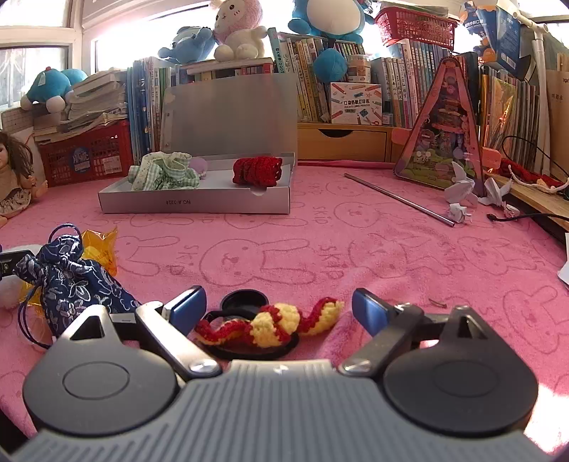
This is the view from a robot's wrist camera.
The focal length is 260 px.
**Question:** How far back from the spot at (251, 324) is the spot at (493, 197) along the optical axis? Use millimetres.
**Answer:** about 194 millimeters

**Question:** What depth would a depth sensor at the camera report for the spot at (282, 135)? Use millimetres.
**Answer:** about 530 millimeters

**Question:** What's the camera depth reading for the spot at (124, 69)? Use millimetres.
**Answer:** about 479 millimeters

